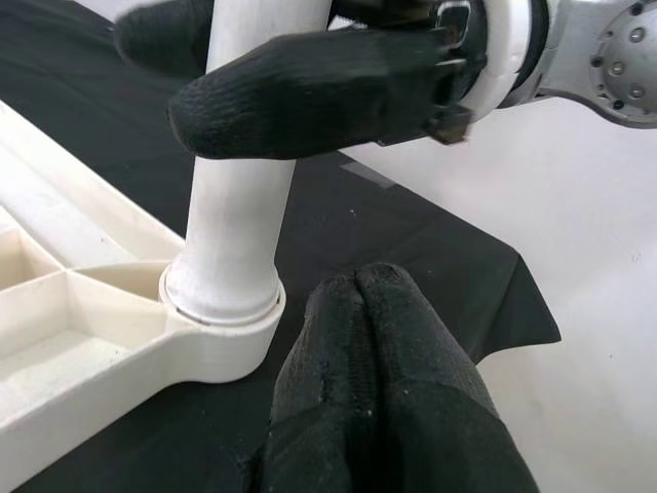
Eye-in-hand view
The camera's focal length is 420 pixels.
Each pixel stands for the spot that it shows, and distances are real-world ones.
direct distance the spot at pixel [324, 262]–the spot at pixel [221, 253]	142 millimeters.
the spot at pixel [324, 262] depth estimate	303 millimeters.
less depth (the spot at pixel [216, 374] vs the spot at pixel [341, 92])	The spot at pixel [341, 92].
